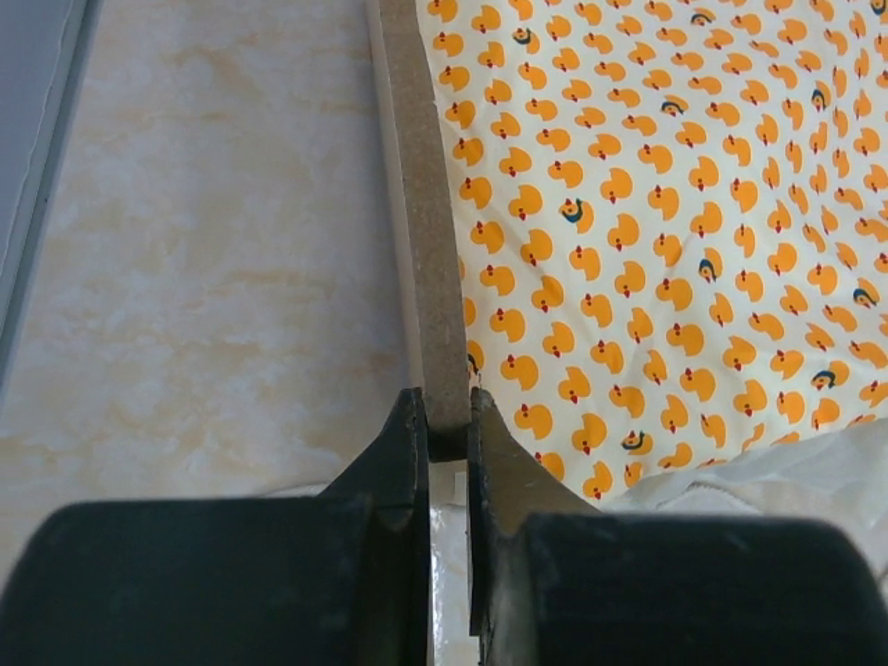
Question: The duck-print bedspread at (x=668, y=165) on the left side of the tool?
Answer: Nope.

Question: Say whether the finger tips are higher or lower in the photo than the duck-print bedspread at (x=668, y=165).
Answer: Lower.

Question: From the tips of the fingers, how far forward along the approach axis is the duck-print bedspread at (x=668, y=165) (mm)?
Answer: 151 mm.

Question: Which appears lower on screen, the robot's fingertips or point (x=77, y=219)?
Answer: The robot's fingertips.

